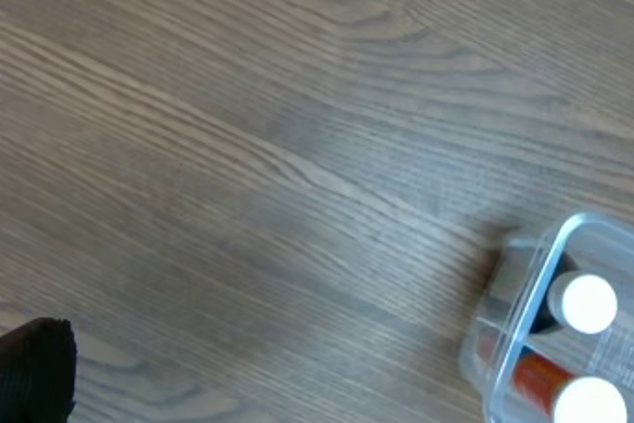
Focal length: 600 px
1. My fingers need to get to the white cap at x=590, y=416. Left or right, up or down, forward or back, by how much each? (Unit: cm)
10.7 centimeters right, 16.4 centimeters down, 12.2 centimeters forward
